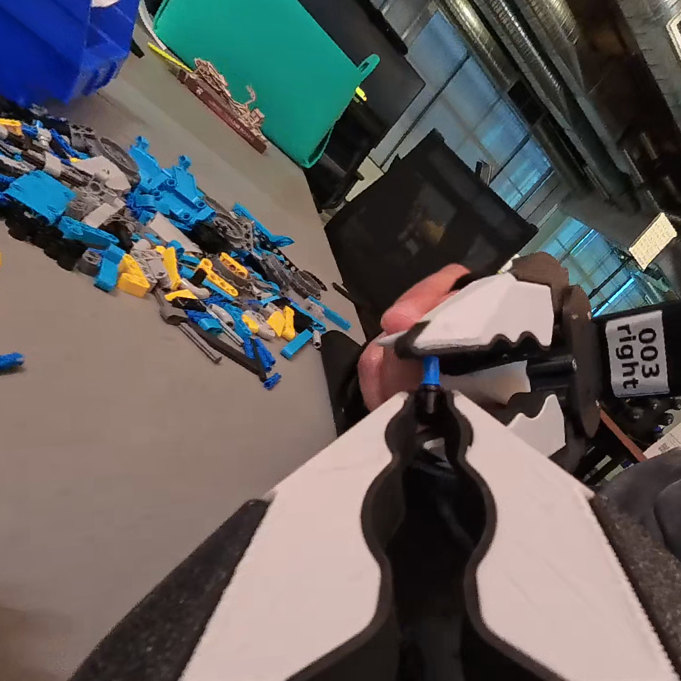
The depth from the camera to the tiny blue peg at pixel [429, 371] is 14.0 centimeters.
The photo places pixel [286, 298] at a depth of 50.1 centimeters.
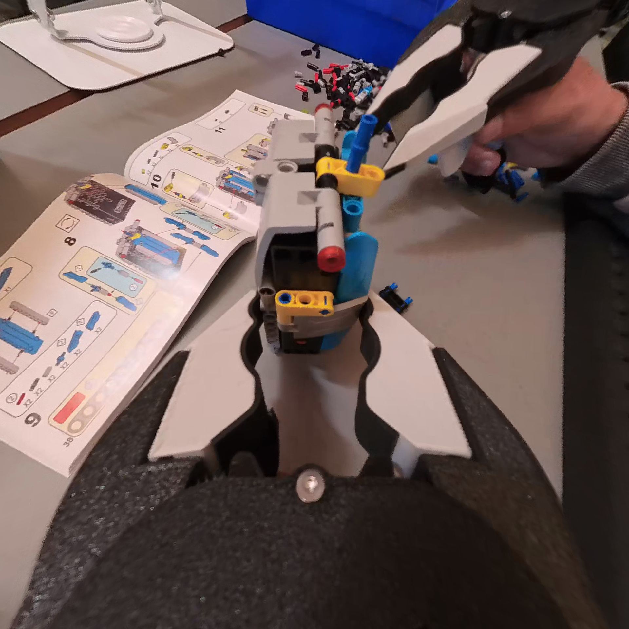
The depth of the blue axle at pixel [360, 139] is 8.1 centimeters.
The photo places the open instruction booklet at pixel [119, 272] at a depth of 17.5 centimeters.
